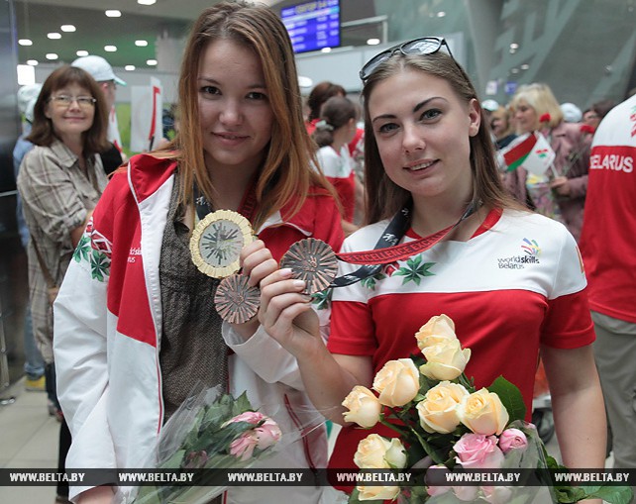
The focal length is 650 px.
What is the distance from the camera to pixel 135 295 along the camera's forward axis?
4.20 ft

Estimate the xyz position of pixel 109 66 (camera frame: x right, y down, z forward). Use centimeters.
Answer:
(-133, -118, 414)

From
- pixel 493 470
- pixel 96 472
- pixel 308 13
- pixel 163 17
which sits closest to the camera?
pixel 493 470

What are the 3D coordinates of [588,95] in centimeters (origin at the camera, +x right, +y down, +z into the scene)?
(428, -247, 1023)

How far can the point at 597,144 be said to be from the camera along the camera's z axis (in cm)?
266

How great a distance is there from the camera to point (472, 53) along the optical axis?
11.2 m

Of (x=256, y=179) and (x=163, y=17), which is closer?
(x=256, y=179)

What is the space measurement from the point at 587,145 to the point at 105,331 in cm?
443

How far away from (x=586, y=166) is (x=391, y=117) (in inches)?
156

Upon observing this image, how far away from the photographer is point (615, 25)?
998cm

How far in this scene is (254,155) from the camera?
57.2 inches

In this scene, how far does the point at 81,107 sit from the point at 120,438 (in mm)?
2313

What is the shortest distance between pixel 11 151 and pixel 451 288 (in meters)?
4.21

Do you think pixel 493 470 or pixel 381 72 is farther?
pixel 381 72

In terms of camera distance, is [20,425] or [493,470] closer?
[493,470]

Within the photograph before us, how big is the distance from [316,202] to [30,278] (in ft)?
8.05

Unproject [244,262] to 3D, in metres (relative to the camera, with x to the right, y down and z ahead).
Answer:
(-0.13, 0.02, 1.18)

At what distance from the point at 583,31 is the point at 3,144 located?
29.8 ft

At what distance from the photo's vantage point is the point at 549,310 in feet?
4.40

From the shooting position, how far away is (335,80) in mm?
11930

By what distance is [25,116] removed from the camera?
4.35 m

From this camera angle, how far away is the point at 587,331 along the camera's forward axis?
1.35 meters

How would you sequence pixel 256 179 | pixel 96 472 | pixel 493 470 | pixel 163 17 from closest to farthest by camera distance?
pixel 493 470 < pixel 96 472 < pixel 256 179 < pixel 163 17
